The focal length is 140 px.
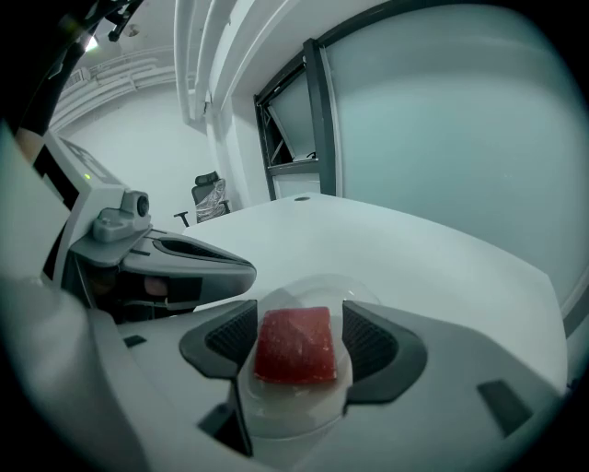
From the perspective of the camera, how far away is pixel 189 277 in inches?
2.83

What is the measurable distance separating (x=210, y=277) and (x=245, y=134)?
1.713 m

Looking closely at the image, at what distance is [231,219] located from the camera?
1.623ft

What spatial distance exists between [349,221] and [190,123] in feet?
9.200

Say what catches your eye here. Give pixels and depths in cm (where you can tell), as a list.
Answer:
- clear round plate [292, 409]
- chair [206, 190]: 171.5 cm

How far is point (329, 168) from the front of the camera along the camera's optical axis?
858 millimetres

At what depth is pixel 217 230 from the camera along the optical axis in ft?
1.400

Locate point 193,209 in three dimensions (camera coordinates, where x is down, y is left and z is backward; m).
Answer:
(-0.436, 1.742, -2.022)

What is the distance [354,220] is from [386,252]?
142 millimetres

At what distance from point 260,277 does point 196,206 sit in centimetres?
199.7

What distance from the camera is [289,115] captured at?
1.143 metres

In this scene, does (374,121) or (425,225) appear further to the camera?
(374,121)

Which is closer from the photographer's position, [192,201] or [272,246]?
[272,246]

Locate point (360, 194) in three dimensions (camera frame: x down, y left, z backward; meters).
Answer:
(-0.266, -0.406, -0.830)

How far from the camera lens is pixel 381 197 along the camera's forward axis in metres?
0.719

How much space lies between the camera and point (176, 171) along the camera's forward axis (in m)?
1.674

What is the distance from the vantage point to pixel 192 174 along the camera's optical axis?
1.850m

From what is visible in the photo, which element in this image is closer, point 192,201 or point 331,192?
point 331,192
